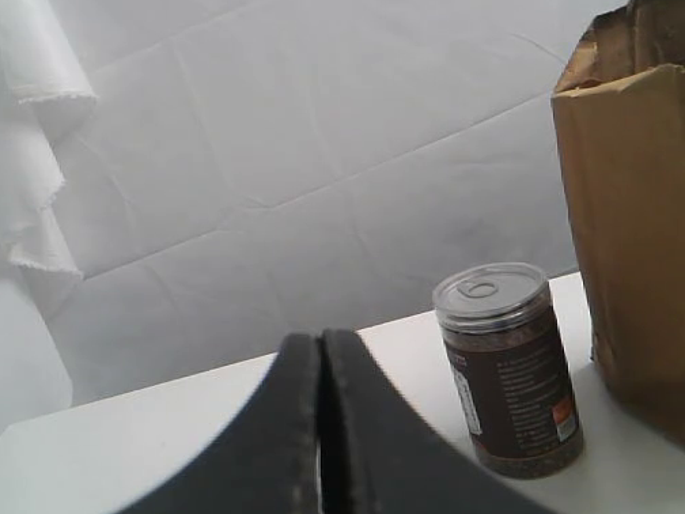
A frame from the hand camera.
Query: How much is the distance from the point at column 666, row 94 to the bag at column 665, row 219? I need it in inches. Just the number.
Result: 2.7
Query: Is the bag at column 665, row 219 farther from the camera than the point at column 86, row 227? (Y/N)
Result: N
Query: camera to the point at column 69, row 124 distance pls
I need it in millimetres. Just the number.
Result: 790
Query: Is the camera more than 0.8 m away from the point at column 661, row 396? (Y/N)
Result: N
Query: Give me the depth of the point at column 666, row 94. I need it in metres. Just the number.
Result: 0.311
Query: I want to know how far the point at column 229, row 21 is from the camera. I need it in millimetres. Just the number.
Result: 753
